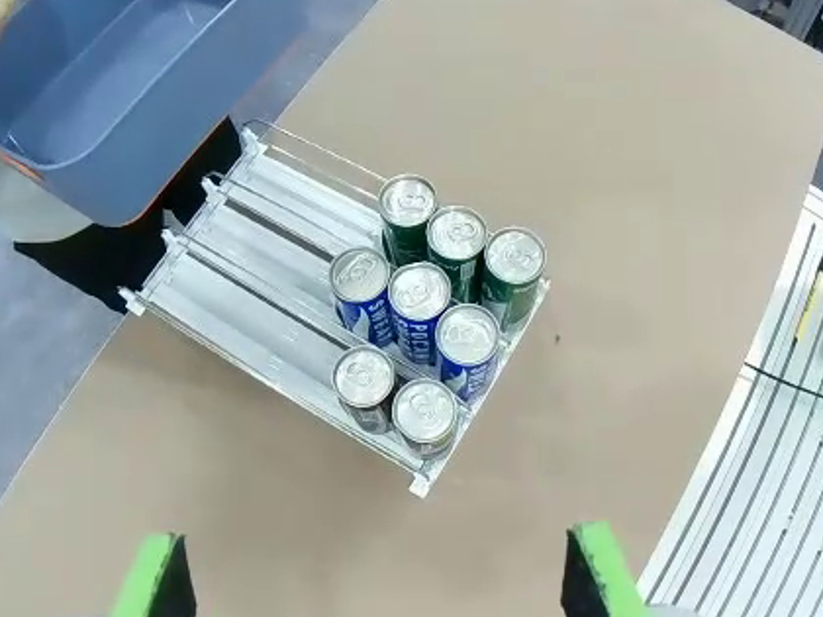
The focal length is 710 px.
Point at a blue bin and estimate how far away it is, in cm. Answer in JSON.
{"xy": [122, 63], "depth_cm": 57.7}
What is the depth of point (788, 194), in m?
0.729
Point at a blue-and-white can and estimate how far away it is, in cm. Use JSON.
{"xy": [361, 269], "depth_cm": 58.4}
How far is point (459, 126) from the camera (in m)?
0.788
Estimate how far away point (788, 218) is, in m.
0.720
